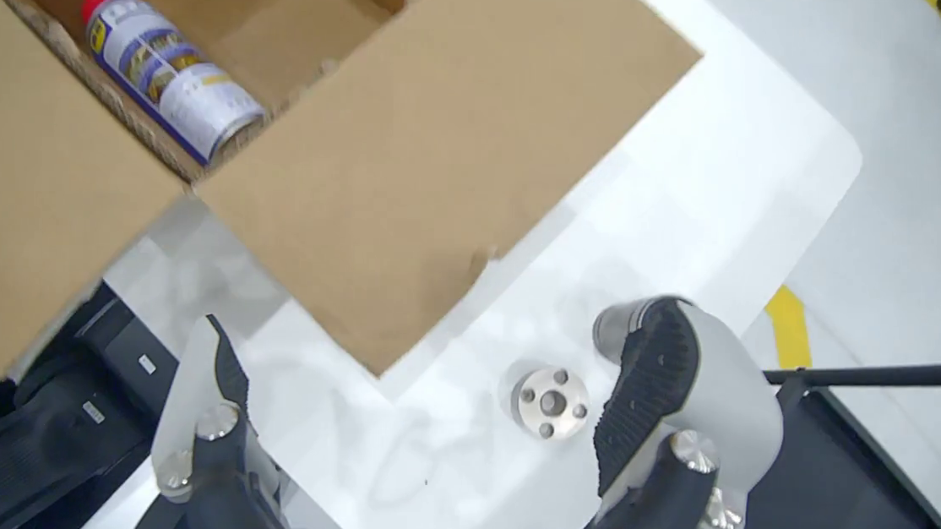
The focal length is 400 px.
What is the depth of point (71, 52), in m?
0.188
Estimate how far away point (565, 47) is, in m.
0.191
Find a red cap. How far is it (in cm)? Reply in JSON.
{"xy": [93, 1], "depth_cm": 29.9}
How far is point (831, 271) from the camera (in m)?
1.033
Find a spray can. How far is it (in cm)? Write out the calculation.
Pixel: (190, 97)
Edge pixels: (136, 100), (190, 43)
Span in pixels = √((190 - 136)² + (100 - 43)²) = 79 px
Real span ≈ 5.8 cm
Depth = focal length × real span / span in pixels = 400 × 5.8 / 79 = 29.4 cm
